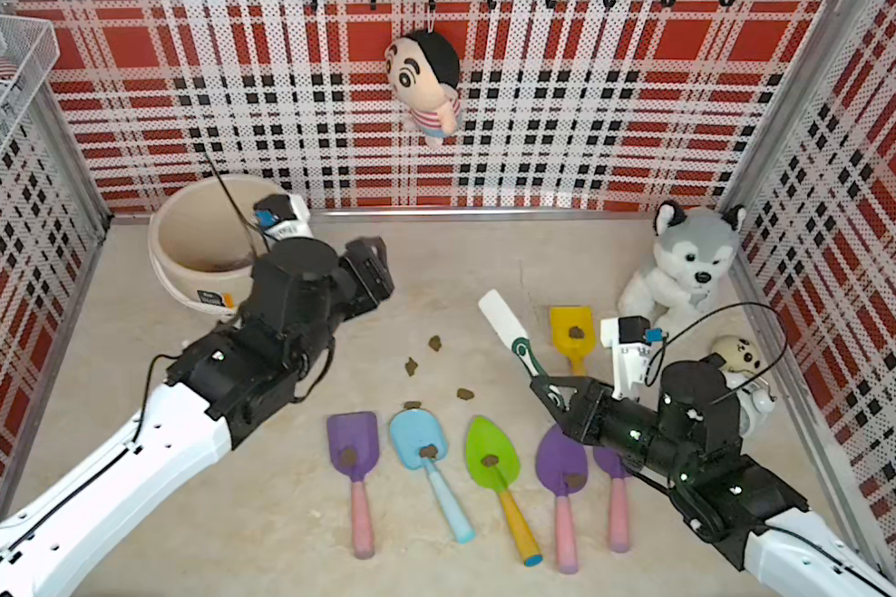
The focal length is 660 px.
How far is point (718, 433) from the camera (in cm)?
59.6
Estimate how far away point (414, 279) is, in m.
1.147
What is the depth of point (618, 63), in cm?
105.0
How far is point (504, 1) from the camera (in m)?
0.968
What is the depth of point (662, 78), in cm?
106.7
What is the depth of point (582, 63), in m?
1.052
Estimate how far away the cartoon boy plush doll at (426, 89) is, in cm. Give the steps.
Physical size ≈ 17.0 cm
Endpoints: (419, 32), (433, 146)
Apparent size = √((433 - 419)² + (146 - 32)²) = 115 px
Depth = focal length · physical size / apparent size = 660 · 17.0 / 115 = 97.6 cm
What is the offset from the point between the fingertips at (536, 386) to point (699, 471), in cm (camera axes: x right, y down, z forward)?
11.1, 5.0, -17.7
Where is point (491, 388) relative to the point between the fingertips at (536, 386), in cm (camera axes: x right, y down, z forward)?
-2.1, 3.9, 21.5
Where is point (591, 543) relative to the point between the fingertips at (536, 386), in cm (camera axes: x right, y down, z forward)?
8.7, 21.5, 7.0
